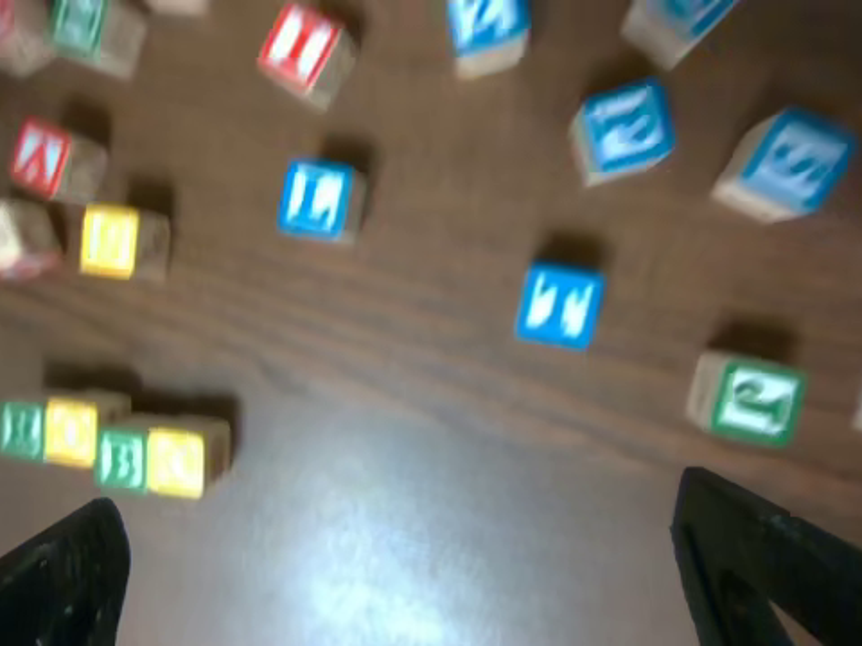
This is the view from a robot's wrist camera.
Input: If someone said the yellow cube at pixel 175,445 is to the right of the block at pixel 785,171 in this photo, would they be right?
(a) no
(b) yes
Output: a
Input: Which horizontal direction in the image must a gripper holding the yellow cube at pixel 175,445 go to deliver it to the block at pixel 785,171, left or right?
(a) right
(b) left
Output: a
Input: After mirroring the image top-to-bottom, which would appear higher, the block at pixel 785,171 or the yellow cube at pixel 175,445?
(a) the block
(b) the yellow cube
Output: b
